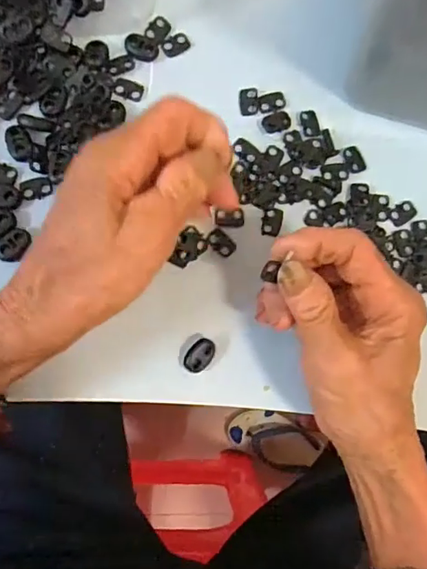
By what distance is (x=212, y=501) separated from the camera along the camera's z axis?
2.954 feet

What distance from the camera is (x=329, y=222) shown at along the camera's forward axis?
326mm

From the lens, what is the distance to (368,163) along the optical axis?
337 millimetres

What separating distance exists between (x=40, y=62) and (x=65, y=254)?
173mm

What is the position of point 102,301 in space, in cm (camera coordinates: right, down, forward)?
(-4.7, 0.8, 21.4)

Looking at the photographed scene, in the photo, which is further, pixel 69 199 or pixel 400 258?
pixel 400 258

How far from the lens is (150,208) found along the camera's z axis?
0.721 feet

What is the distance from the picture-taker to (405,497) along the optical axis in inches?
9.90

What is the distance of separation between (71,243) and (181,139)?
7.2 cm

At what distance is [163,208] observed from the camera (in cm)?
22.1

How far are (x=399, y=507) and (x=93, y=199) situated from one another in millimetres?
217

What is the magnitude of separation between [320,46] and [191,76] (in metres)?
0.09

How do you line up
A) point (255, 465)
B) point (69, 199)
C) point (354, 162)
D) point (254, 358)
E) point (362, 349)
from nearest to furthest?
point (69, 199) < point (362, 349) < point (254, 358) < point (354, 162) < point (255, 465)

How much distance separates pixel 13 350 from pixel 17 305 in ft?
0.07

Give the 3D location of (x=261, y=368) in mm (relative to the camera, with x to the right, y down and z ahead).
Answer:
(29, 52, 303)

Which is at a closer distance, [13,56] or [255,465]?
[13,56]

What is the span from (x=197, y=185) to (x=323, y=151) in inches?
5.57

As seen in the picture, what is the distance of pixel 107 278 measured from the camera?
0.691 ft

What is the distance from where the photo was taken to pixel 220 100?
33.8cm

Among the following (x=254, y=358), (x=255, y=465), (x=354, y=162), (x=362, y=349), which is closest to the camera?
(x=362, y=349)

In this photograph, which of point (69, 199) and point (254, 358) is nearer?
point (69, 199)

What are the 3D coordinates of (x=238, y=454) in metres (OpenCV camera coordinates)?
(0.049, 0.334, 0.960)

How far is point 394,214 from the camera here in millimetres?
331
